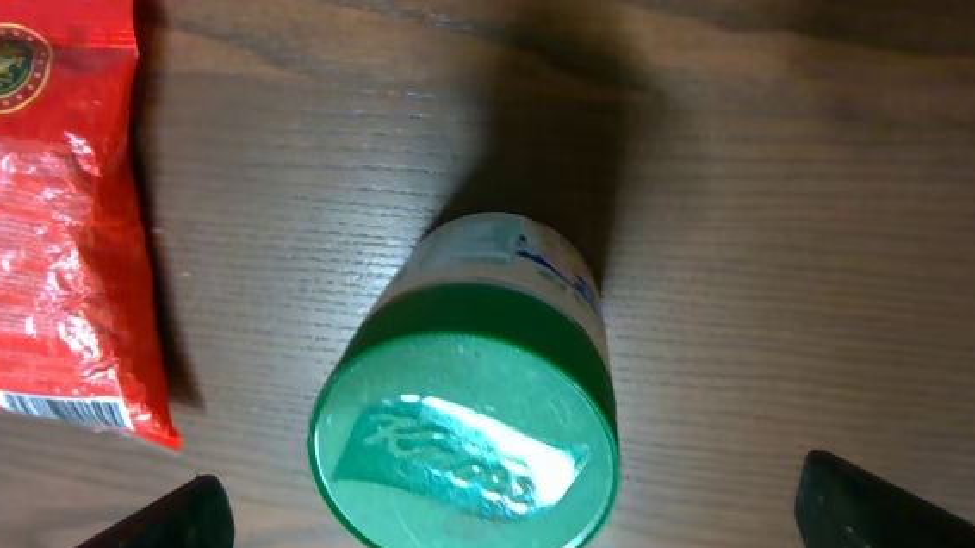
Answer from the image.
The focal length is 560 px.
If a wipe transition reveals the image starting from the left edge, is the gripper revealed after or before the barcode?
after

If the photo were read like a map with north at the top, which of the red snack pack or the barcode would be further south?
the barcode

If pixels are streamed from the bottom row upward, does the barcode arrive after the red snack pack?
no

